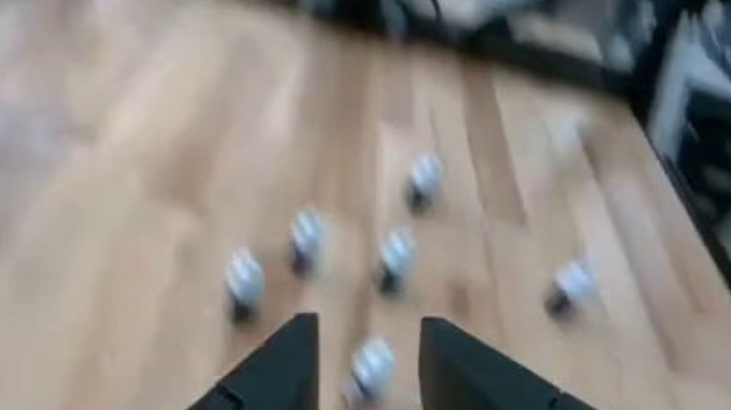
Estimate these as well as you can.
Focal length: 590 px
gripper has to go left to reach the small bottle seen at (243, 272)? Yes.
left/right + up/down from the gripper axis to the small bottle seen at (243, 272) Left: 0.059 m, then down: 0.074 m.
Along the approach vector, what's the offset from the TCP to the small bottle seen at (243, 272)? ~0.215 m.
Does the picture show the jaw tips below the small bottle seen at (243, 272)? Yes.
